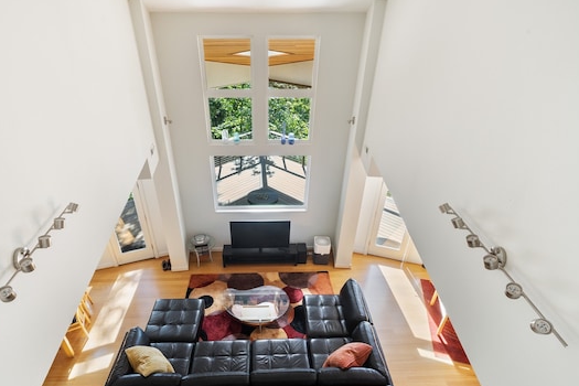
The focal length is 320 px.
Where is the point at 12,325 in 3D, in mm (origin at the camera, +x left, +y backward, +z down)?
(1483, -1563, 711)

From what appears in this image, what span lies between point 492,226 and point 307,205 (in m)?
4.83

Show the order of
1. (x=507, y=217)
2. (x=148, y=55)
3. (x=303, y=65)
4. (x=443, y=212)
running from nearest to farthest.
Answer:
(x=507, y=217) < (x=443, y=212) < (x=148, y=55) < (x=303, y=65)

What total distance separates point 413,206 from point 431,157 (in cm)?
52

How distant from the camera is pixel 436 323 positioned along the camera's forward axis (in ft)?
17.6

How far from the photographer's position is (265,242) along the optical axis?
6556 millimetres

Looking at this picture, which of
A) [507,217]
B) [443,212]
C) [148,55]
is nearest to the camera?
[507,217]

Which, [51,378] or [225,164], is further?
[225,164]

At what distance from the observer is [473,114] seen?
83.9 inches

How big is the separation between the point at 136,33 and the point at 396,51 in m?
3.33

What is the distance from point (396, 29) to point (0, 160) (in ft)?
13.2

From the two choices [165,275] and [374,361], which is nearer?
[374,361]

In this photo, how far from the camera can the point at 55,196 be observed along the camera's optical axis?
2.01 m

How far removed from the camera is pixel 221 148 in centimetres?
583

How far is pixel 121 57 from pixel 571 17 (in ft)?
12.5

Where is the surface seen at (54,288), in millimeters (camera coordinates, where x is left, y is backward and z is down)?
(1534, -1932, 622)

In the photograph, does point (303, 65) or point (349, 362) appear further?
point (303, 65)

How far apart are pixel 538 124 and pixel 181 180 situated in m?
5.52

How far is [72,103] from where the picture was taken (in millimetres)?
2277

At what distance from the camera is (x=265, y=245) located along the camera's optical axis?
21.6 feet

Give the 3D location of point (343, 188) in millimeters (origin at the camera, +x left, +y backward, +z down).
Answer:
(-1027, -6234, -88)

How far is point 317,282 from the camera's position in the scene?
624 cm

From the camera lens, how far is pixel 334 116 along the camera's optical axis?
18.7 ft
